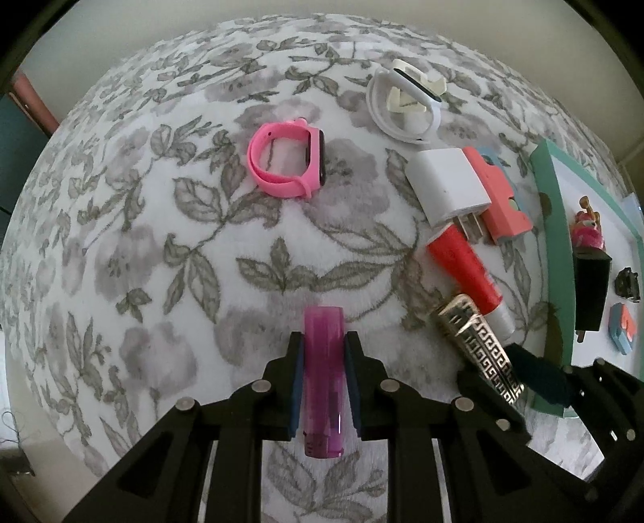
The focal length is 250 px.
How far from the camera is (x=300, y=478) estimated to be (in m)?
0.11

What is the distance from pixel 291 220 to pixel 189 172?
0.308 ft

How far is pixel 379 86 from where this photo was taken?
0.14 metres

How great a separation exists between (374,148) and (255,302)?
13.0cm

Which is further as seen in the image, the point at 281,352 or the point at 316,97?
the point at 316,97

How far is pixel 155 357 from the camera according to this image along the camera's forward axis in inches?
4.90

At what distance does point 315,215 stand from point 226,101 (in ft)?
0.51

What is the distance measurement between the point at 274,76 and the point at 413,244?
21.1 cm

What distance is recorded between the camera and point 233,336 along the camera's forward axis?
0.13 meters

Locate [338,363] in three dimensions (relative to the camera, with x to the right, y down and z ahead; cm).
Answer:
(0.9, 4.2, 11.5)

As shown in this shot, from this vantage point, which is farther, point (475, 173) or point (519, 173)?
point (519, 173)

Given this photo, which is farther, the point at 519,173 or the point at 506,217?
the point at 519,173

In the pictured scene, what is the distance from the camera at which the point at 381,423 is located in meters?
0.07

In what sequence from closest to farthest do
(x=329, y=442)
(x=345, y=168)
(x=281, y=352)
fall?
(x=329, y=442) → (x=281, y=352) → (x=345, y=168)

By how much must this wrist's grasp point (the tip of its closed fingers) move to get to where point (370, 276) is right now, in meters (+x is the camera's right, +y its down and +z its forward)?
(0.028, -0.035, 0.004)

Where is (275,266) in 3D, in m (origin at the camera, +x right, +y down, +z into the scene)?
(-0.025, -0.006, 0.137)

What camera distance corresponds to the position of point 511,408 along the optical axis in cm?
7.4

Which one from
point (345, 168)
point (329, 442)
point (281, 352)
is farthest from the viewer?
point (345, 168)

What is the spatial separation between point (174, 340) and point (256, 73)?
0.26 meters

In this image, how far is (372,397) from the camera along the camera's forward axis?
0.252ft

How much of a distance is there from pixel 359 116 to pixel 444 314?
0.16 m

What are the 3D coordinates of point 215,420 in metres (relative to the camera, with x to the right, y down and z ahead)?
(-0.035, 0.048, 0.067)

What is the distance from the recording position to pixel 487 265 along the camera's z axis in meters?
0.14

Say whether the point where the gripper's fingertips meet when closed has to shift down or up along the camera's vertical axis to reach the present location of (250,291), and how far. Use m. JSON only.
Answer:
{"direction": "up", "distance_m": 0.027}

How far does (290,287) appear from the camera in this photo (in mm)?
134

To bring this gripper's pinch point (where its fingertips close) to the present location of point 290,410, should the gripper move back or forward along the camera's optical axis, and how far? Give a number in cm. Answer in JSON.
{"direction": "back", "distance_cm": 5.8}

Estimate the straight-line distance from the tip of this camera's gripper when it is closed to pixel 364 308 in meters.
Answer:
0.03
